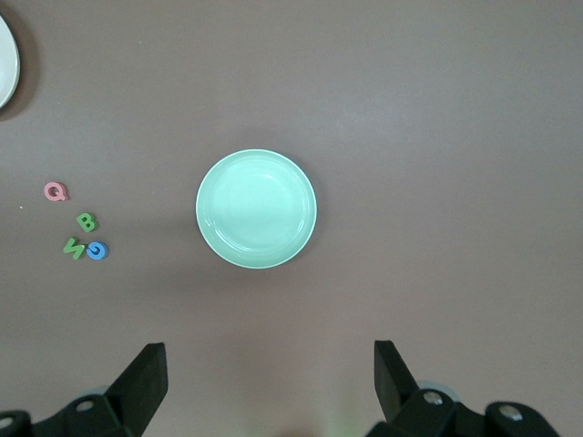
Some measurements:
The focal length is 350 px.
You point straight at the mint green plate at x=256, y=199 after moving 4.8cm to the left and 4.3cm up.
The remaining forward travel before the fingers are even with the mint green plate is 44.2cm.
